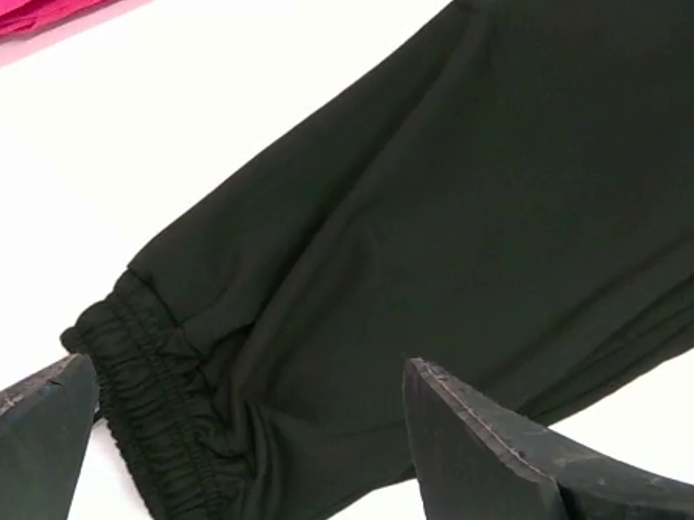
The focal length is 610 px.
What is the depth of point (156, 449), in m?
0.292
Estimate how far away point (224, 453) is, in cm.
29.4
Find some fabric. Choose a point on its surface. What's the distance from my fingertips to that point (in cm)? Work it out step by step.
Where the fingertips would meet: at (246, 373), depth ≈ 14.9 cm
Fabric: at (531, 206), depth ≈ 32.9 cm
Ahead = object depth - fingertip depth = 32.9 - 14.9 = 18.0 cm
Right of the fingertips ≈ 14.8 cm
Down from the fingertips ≈ -7.0 cm
Distance = √(ahead² + right² + down²) = √(18.0² + 14.8² + (-7.0)²) = 24.3 cm
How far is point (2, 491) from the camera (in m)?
0.102
